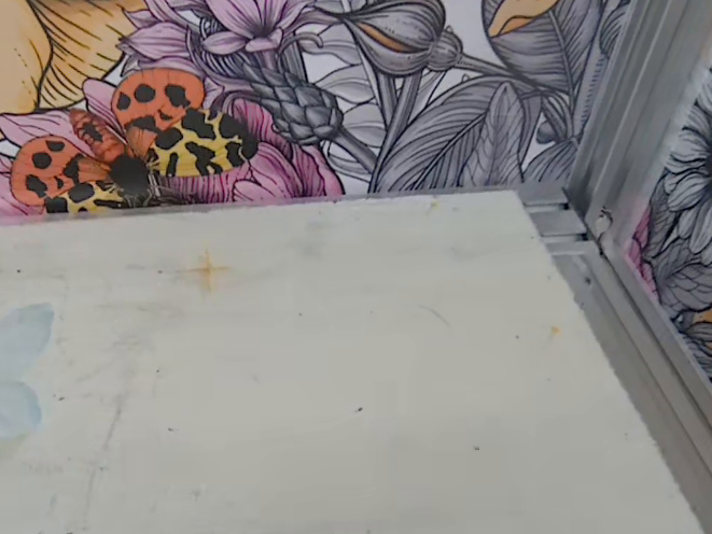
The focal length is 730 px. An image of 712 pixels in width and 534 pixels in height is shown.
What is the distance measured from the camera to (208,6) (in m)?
0.399

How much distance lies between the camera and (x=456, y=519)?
308mm

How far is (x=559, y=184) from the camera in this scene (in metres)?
0.524

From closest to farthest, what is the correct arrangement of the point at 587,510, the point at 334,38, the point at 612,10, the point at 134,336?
the point at 587,510, the point at 134,336, the point at 334,38, the point at 612,10

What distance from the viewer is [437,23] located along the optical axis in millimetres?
436

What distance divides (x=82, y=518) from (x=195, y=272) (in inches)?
5.84

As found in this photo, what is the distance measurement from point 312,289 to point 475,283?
0.091 m

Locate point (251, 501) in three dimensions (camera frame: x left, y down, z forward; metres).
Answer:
(0.046, 0.096, 0.302)

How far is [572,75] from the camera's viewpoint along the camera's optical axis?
47.9 cm

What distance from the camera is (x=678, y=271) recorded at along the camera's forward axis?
18.75 inches

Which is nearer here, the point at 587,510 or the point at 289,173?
the point at 587,510

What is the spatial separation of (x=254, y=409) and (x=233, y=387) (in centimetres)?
1.7

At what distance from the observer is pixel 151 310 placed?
1.232 feet

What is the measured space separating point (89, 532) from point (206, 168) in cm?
24.0

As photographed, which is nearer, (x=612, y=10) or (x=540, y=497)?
(x=540, y=497)

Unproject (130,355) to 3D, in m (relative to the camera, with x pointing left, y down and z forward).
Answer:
(0.115, 0.043, 0.352)

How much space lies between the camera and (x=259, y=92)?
1.431ft

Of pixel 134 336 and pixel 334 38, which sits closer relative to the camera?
pixel 134 336

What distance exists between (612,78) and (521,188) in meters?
0.083

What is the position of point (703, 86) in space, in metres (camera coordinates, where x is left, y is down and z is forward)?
(-0.194, -0.093, 0.450)

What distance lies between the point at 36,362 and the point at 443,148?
0.934ft

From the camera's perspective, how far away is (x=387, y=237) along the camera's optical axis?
1.429ft

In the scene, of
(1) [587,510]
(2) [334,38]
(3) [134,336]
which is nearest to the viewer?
(1) [587,510]
